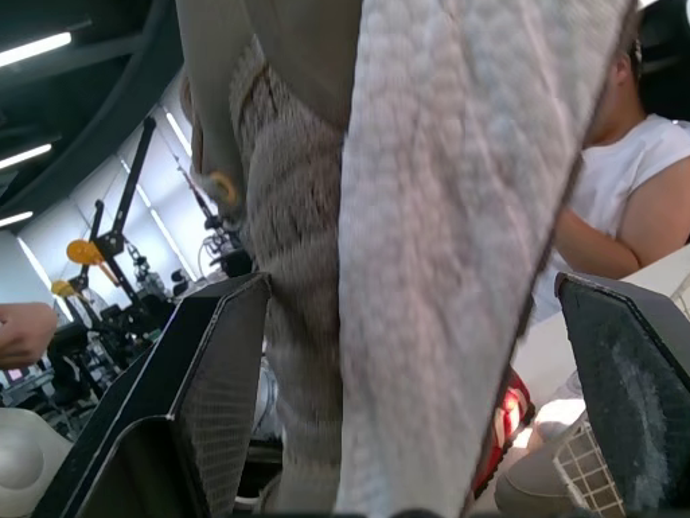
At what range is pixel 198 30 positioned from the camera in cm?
12.0

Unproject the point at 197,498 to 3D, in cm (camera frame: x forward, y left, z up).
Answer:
(6.7, 1.9, -3.1)

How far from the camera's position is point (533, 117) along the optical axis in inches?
3.13

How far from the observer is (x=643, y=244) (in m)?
0.835

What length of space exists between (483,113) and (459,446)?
0.181ft

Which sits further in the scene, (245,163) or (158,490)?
(245,163)

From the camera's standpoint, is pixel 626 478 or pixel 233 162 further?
pixel 233 162

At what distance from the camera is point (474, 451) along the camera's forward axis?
0.087 meters

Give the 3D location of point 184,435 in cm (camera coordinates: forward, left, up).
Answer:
(6.4, 1.9, -2.1)

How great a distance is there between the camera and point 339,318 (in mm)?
97

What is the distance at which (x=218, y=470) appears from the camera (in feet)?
0.240

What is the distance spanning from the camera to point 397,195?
8.6 centimetres

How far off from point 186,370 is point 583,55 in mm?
73

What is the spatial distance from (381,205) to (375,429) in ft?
0.127

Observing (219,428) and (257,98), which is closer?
(219,428)

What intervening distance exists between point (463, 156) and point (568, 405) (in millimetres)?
428

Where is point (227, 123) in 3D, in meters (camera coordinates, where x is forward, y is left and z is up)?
(0.124, 0.027, 0.031)

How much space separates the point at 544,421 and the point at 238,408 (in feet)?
1.430

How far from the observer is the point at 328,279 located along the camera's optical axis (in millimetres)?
100

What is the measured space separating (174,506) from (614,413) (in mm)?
64

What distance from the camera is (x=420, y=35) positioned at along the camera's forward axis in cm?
8.5
